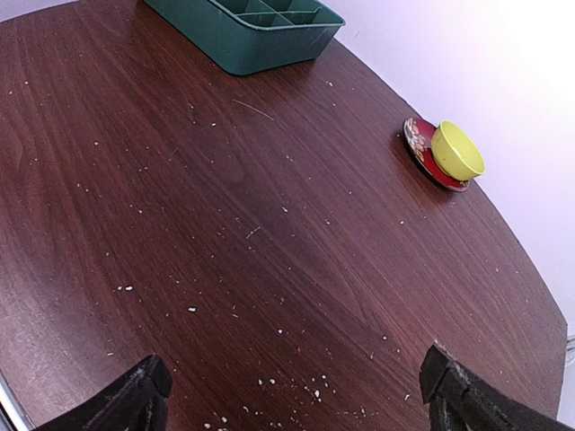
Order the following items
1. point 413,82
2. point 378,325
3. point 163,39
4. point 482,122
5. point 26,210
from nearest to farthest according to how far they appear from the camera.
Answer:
point 26,210 → point 378,325 → point 163,39 → point 482,122 → point 413,82

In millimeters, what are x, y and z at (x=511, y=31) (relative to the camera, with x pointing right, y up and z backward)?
(384, 318, -368)

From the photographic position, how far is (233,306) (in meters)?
0.228

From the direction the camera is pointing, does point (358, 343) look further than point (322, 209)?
No

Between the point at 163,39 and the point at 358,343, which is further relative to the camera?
the point at 163,39

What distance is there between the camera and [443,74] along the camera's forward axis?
49.2cm

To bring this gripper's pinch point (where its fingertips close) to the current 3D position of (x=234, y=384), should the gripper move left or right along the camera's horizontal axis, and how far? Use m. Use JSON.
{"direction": "left", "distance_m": 0.044}

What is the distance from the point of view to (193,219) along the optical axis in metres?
0.250

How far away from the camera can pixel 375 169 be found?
394 mm

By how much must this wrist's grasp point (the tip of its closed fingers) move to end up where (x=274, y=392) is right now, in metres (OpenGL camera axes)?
(-0.015, -0.083, -0.113)

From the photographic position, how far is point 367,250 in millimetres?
316

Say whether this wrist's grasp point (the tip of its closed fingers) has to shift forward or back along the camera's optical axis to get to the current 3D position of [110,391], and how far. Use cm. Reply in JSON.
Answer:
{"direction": "back", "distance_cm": 2.8}

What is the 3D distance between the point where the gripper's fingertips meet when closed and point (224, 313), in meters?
0.143

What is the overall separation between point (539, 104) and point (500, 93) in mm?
77

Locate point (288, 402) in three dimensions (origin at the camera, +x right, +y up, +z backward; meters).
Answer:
(-0.002, -0.147, -0.206)

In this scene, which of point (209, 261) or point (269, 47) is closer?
point (209, 261)

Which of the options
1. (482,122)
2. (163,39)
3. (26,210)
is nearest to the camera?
(26,210)

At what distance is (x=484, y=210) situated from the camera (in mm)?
495

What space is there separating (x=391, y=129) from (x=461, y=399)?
1.513 feet

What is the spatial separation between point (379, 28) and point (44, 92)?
0.587m

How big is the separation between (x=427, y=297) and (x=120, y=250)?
0.317 meters

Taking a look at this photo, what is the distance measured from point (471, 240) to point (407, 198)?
0.143 meters

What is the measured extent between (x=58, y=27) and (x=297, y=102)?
1.232 ft

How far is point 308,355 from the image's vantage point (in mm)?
233

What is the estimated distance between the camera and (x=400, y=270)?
323 mm

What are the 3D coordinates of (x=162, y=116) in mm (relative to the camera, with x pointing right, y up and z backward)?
(-136, 102, -290)

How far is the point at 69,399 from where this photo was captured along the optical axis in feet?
0.461
